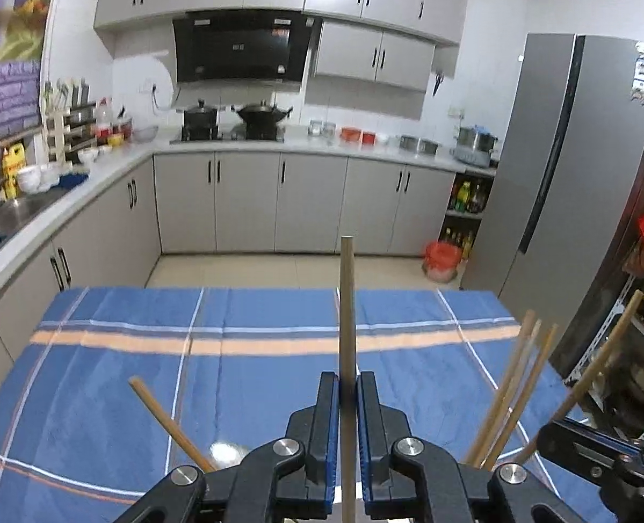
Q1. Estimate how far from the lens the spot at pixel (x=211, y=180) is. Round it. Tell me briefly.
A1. About 1.9 m.

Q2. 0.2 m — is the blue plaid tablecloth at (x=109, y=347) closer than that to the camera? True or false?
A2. False.

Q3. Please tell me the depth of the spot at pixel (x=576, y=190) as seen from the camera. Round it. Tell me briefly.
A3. The camera is 1.1 m from the spot at pixel (x=576, y=190).

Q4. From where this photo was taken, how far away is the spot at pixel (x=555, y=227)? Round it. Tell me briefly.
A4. I'd say 1.3 m.

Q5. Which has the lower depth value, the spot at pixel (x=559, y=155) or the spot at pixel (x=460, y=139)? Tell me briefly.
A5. Looks like the spot at pixel (x=559, y=155).

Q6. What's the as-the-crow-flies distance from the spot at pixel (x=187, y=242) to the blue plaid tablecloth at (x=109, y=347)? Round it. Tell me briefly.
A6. Somewhere around 1.8 m.

